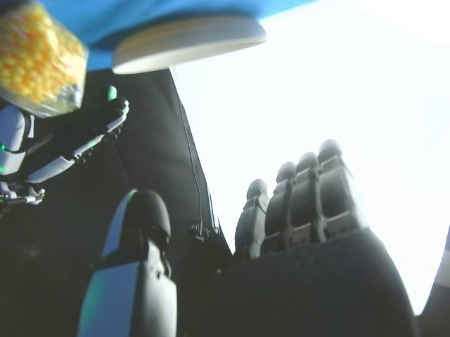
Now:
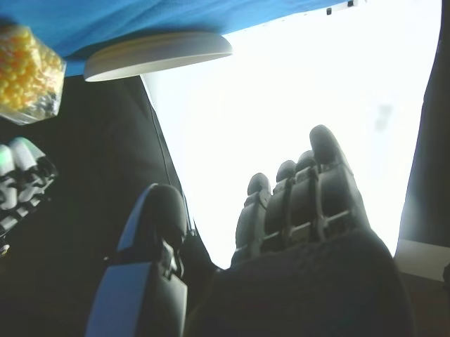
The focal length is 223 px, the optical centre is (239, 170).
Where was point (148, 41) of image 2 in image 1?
[177, 26]
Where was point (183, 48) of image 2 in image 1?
[215, 34]
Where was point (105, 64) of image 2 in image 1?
[132, 53]
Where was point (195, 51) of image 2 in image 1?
[227, 37]
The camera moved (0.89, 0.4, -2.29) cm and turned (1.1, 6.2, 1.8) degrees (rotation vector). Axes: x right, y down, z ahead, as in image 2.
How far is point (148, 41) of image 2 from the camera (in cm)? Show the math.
In image 1: (177, 26)
Lens distortion: too large to triangulate
Estimated depth ≈ 21.4 cm
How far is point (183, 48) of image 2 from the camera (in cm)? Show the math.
In image 1: (215, 34)
Lens distortion: small
With the camera's turn undone = (215, 34) rotated by (-1.1, -6.2, -1.8) degrees = (186, 39)
Disparity in y = 39 - 48 = -9 px, too small to triangulate
Estimated depth ≈ 21.7 cm
